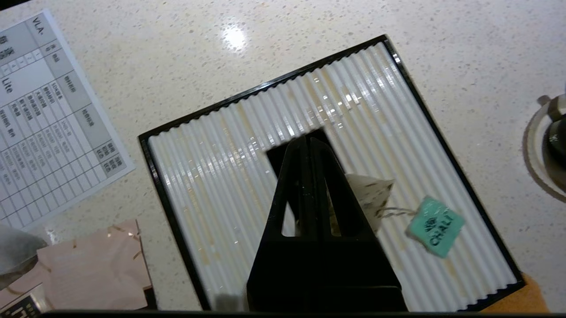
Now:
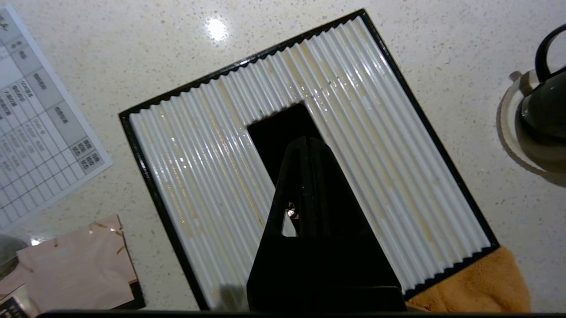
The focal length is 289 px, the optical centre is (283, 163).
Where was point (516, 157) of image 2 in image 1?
[543, 184]
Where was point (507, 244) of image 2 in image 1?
[532, 273]
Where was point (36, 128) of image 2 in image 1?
[63, 129]
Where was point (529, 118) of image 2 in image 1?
[557, 143]
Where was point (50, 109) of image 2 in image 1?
[77, 111]
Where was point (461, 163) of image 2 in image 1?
[485, 186]
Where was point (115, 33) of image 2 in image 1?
[145, 41]
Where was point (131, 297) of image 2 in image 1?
[145, 304]
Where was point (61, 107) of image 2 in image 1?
[88, 110]
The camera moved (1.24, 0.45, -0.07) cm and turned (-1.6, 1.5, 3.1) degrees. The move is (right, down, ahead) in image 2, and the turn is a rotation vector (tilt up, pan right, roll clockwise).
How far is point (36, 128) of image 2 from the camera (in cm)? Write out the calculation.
In image 1: (63, 129)
Lens distortion: small
With the camera's turn undone = (63, 129) rotated by (1.6, -1.5, -3.1) degrees = (48, 132)
Shift in x = 48 − 36 = 12 px
Pixels from centre = 48 − 283 = -235 px
Depth = (focal length × move right − pixels from centre × move ahead) / shift = (289 × 1.24 − (-235) × (-0.07)) / 12 = (358.36 − 16.45) / 12 = 341.91 / 12 = 28.5 cm
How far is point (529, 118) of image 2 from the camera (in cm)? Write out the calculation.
In image 1: (557, 143)
Lens distortion: small
With the camera's turn undone = (557, 143) rotated by (1.6, -1.5, -3.1) degrees = (542, 121)
Shift in x = 542 − 529 = 13 px
Pixels from centre = 542 − 283 = 259 px
Depth = (focal length × move right − pixels from centre × move ahead) / shift = (289 × 1.24 − 259 × (-0.07)) / 13 = (358.36 − (-18.13)) / 13 = 376.49 / 13 = 29.0 cm
